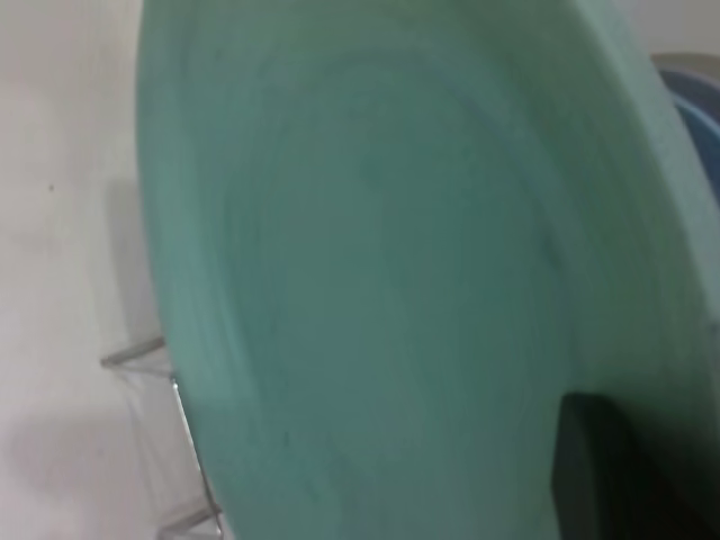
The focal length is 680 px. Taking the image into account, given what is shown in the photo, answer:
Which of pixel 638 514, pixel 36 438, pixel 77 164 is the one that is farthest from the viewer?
pixel 77 164

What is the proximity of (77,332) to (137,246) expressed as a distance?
0.052 m

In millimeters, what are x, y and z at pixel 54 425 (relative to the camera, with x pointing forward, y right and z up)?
(315, -137, -69)

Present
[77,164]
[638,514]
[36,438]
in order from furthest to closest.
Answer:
[77,164], [36,438], [638,514]

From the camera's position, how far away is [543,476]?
14.6 cm

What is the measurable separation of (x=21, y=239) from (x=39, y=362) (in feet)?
0.193

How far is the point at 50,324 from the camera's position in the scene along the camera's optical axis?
32.3cm

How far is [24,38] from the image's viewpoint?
0.343 meters

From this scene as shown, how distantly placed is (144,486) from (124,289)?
9.6 cm

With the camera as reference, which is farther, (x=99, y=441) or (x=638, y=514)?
(x=99, y=441)

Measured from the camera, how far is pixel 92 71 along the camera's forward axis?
0.356m

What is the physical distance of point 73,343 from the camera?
326mm

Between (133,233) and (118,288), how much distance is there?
1.16 inches

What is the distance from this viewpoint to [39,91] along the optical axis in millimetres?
342

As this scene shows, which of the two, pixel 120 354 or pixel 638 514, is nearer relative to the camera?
pixel 638 514

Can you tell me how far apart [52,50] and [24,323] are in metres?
0.140

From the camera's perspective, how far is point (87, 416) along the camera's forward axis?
0.323 m

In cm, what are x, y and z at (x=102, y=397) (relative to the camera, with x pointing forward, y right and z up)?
(32.7, -11.9, -5.8)

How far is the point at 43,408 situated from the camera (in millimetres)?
315

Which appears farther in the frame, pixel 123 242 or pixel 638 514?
pixel 123 242

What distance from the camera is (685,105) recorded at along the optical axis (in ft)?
0.796

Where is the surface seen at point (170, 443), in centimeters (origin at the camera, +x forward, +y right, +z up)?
(33.8, -9.0, -8.3)

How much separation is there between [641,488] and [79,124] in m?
0.327
